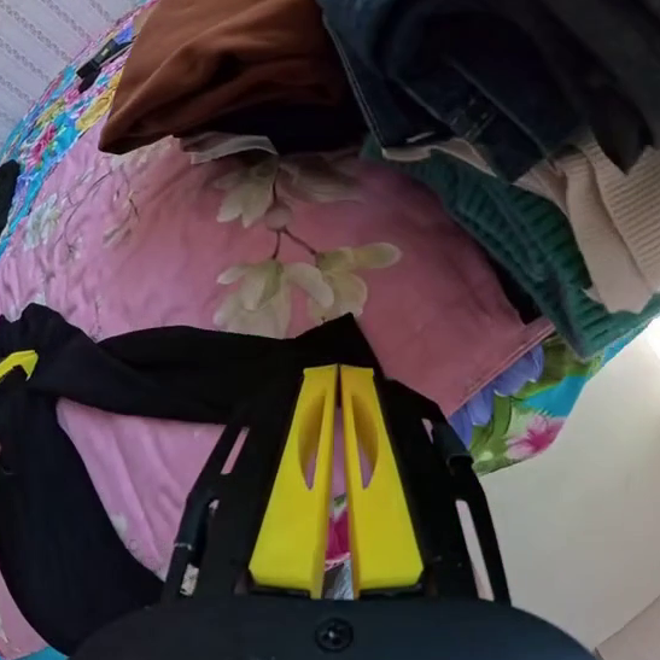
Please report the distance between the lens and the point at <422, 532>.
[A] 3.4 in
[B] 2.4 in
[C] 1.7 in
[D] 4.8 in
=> [B] 2.4 in
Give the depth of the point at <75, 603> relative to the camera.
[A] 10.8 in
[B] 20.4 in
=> [A] 10.8 in
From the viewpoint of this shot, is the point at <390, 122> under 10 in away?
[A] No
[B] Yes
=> [B] Yes
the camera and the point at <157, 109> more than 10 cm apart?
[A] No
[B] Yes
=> [B] Yes
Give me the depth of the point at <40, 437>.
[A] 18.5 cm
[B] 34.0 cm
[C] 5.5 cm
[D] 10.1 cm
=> [B] 34.0 cm
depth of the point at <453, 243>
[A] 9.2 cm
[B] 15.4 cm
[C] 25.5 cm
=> [C] 25.5 cm
